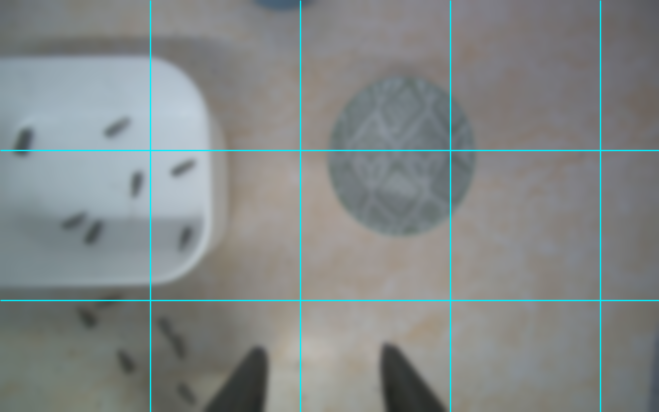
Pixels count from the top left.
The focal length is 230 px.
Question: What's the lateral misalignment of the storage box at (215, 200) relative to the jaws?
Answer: 9.2 cm left.

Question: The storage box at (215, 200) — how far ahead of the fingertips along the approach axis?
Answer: 11.2 cm.

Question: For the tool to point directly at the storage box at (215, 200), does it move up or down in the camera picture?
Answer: Up.

